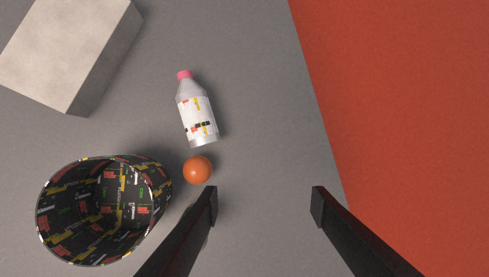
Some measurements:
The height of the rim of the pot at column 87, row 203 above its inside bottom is 10.4 centimetres.
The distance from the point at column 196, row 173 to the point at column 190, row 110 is 11.5 centimetres.
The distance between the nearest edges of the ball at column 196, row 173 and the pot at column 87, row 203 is 3.3 centimetres.
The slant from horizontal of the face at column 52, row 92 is 0°.
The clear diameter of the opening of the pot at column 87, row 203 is 15.0 centimetres.
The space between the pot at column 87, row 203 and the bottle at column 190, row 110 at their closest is 6.9 centimetres.
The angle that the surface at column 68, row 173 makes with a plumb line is 0°.
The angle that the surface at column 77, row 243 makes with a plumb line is 1°.
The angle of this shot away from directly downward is 7°.
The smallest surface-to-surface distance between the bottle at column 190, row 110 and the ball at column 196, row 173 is 1.5 centimetres.
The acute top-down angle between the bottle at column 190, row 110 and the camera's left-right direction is 72°.
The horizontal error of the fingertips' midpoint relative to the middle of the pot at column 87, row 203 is 21.6 centimetres.
